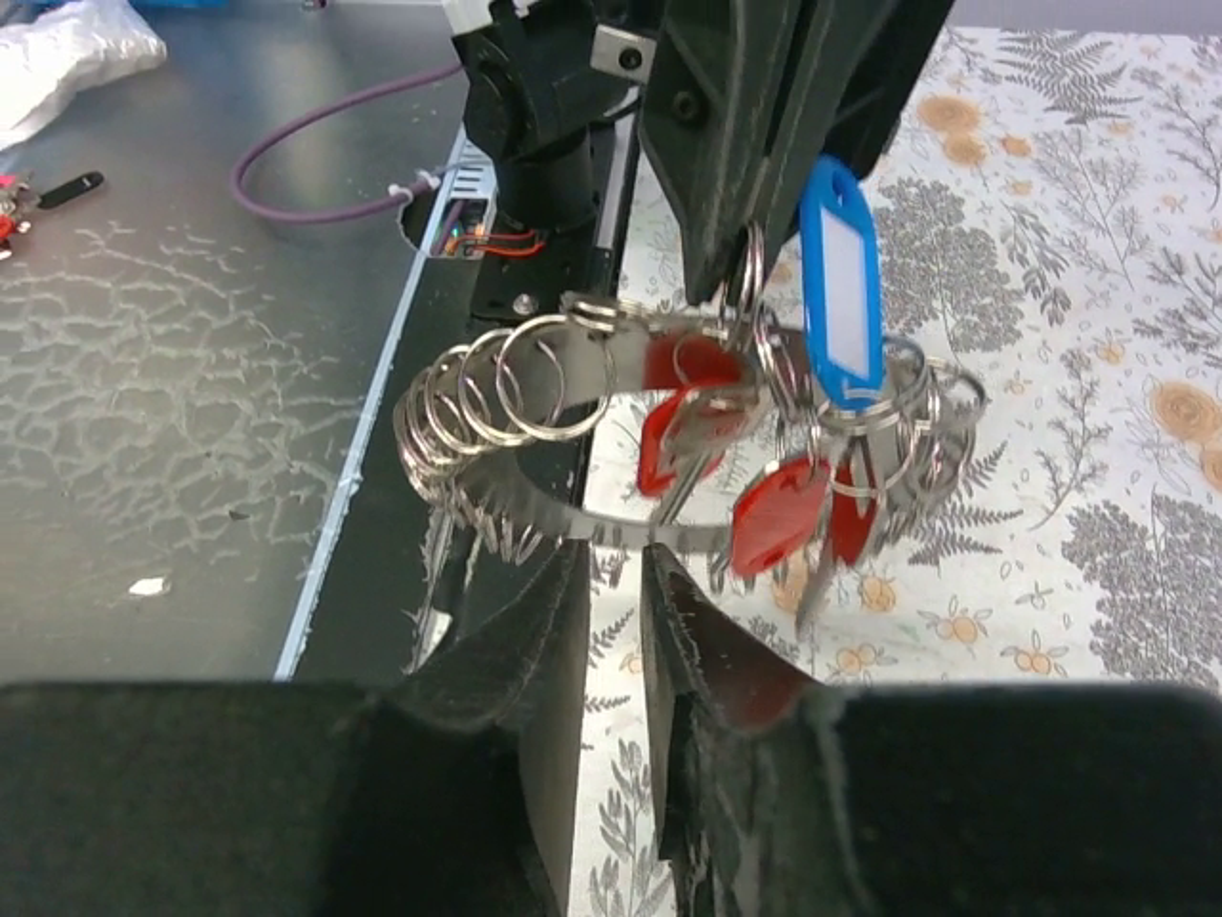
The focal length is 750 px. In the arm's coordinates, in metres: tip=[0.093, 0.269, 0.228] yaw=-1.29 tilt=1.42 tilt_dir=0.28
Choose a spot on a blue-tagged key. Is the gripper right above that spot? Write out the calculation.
Blue-tagged key: at (842, 287)
Spot straight below the gripper: (635, 759)
Offset right in the picture: about 0.042 m
Offset up in the picture: about 0.035 m
Picture right, in the arm's axes = (cos(yaw), sin(yaw)) = (cos(-1.29), sin(-1.29)) = (0.277, -0.961)
Picture up, in the arm's axes = (-sin(yaw), cos(yaw)) = (0.961, 0.277)
Move = offset right * picture right + offset up * picture up = 0.042 * (0.277, -0.961) + 0.035 * (0.961, 0.277) = (0.045, -0.031) m
Goal = tip + move = (0.093, 0.269) + (0.045, -0.031) = (0.138, 0.238) m
Length of the move = sqrt(0.045^2 + (-0.031)^2) = 0.055 m
Lined up (within 0.02 m)? 0.055 >= 0.02, so no
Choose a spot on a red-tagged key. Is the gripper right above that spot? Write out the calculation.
Red-tagged key: at (778, 507)
Spot straight below the gripper: (635, 759)
Offset right in the picture: about 0.033 m
Offset up in the picture: about 0.008 m
Picture right, in the arm's axes = (cos(yaw), sin(yaw)) = (cos(-1.29), sin(-1.29)) = (0.277, -0.961)
Picture up, in the arm's axes = (-sin(yaw), cos(yaw)) = (0.961, 0.277)
Move = offset right * picture right + offset up * picture up = 0.033 * (0.277, -0.961) + 0.008 * (0.961, 0.277) = (0.017, -0.029) m
Goal = tip + move = (0.093, 0.269) + (0.017, -0.029) = (0.110, 0.240) m
Length of the move = sqrt(0.017^2 + (-0.029)^2) = 0.034 m
Lined up (within 0.02 m)? 0.034 >= 0.02, so no
